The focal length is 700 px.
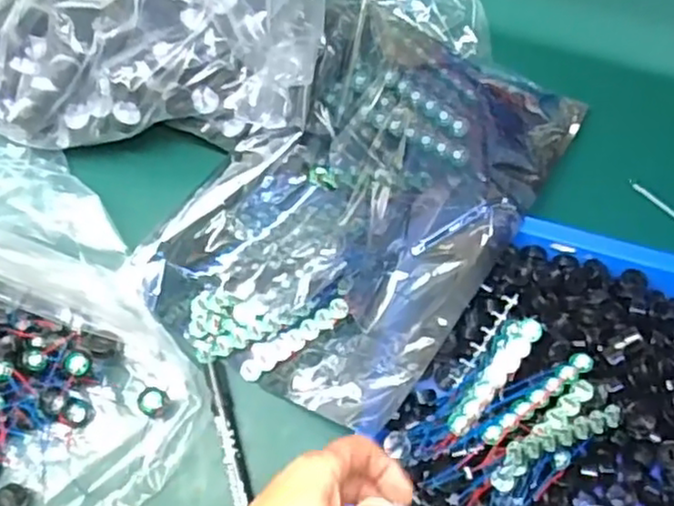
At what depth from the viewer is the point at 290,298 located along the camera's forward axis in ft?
1.774

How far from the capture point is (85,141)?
1.881ft

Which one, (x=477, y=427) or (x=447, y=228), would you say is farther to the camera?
(x=447, y=228)

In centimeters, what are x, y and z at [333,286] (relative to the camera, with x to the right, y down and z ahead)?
(-0.3, 2.6, 54.0)

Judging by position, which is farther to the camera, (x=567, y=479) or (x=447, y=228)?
(x=447, y=228)

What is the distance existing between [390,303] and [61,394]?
247 millimetres

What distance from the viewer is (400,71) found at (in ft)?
1.895

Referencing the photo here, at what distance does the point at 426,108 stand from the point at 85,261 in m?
0.294

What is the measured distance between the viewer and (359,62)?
0.587 m

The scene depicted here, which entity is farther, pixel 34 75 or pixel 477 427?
pixel 34 75

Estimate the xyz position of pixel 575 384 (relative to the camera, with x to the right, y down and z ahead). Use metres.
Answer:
(0.166, 0.092, 0.483)

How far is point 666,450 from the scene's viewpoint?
497 millimetres

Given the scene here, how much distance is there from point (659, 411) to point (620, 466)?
52 mm

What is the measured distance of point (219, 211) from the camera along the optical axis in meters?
0.535

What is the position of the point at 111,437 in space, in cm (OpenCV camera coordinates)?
(-16.9, 13.8, 52.1)

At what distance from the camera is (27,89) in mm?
527

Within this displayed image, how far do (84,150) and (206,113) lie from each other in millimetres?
122

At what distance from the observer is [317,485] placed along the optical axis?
0.352 m

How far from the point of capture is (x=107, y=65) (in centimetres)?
52.2

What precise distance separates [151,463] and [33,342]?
128 mm

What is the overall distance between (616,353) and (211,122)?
0.351 metres
